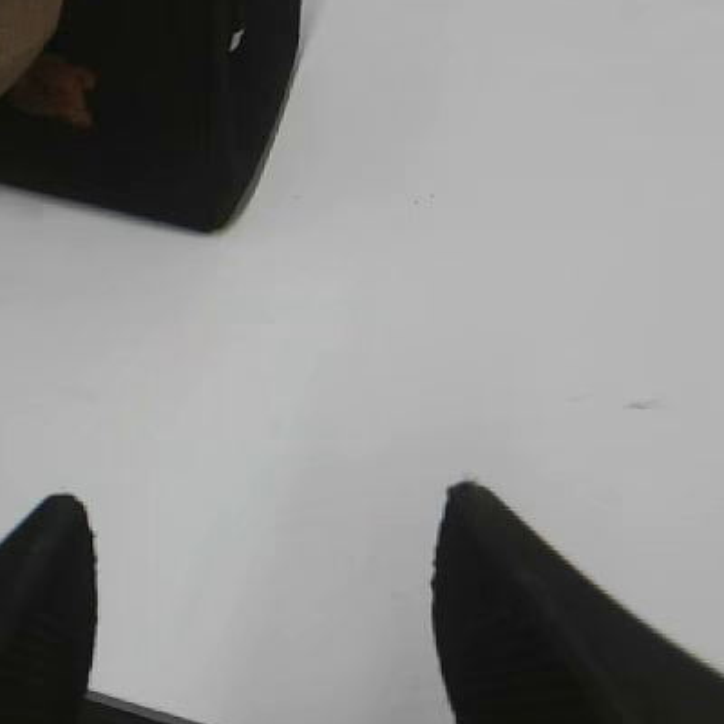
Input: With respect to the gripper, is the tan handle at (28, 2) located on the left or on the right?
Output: Left.
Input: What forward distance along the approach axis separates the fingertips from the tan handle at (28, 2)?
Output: About 28.5 cm.
